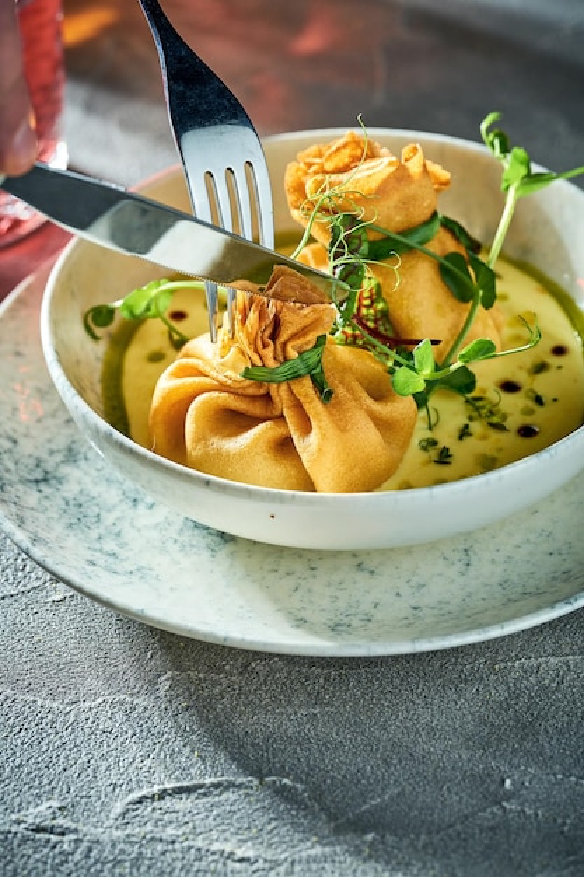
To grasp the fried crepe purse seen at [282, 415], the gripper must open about seven centimetres.
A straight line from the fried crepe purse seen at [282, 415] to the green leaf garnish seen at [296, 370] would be two centimetres long.
